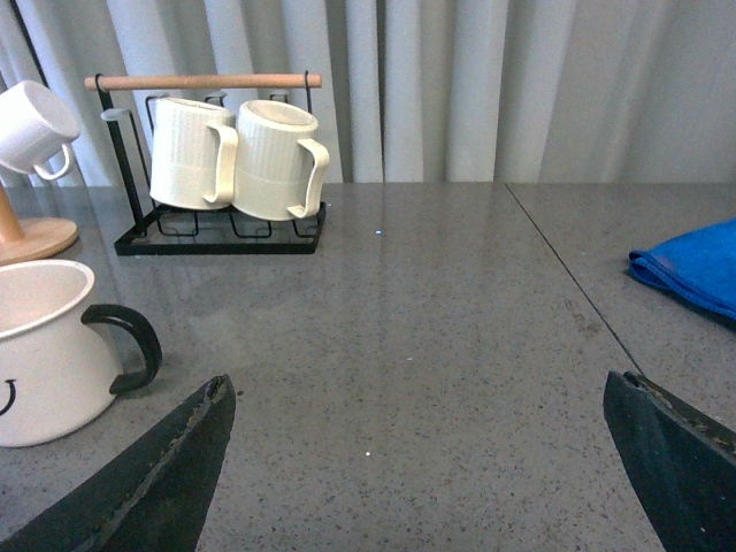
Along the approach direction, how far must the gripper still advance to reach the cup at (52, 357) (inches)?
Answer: About 5.0 in
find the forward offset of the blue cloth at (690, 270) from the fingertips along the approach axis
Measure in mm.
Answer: About 301 mm
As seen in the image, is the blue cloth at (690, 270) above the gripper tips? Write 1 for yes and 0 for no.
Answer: 1
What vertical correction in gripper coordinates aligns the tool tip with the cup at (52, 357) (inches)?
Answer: 3.8 in down
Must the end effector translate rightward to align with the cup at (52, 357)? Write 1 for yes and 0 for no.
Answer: 0
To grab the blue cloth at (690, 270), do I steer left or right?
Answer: Right
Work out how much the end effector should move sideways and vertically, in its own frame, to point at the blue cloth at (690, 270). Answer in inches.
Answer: 11.6 in right, 5.3 in down
